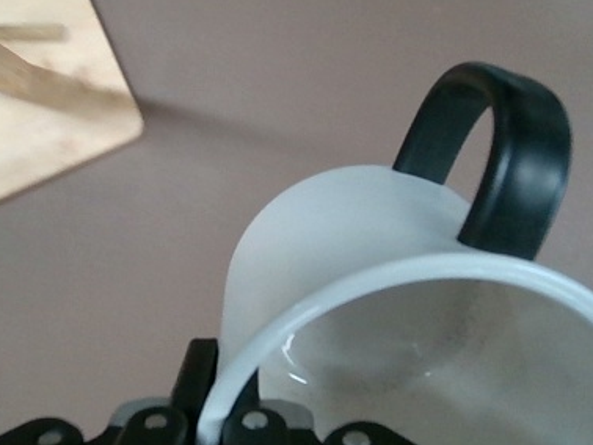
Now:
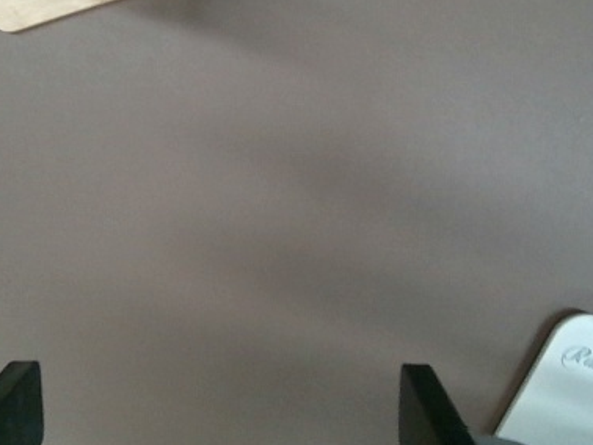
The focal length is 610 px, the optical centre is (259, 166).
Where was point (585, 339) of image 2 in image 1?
out of view
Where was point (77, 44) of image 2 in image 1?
[44, 214]
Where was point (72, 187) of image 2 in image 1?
[47, 372]
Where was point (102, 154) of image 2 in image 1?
[78, 330]
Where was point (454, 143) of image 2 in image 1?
hidden
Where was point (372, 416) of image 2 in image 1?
out of view
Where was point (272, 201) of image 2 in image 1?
hidden
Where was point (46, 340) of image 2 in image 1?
out of view
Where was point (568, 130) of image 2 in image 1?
out of view
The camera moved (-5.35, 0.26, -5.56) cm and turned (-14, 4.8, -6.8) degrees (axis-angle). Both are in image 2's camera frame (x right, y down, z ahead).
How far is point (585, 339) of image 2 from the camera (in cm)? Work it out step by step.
Match in image 1: out of view, so can't triangulate
Estimated depth ≈ 60.7 cm
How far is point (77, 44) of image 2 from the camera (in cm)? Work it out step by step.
Match in image 1: (44, 214)
Lens distortion: small
With the camera's turn undone = (44, 214) rotated by (14, -4.8, 6.8) degrees = (-15, 33)
Disparity in x = -15 − 77 = -92 px
Pixels from centre = -15 − 259 = -274 px
Depth = (focal length × move right − pixels from centre × move ahead) / disparity = (610 × (-5.35) − (-274) × (-5.56)) / (-92) = (-3263.5 − 1523.44) / (-92) = -4786.94 / (-92) = 52.0 cm
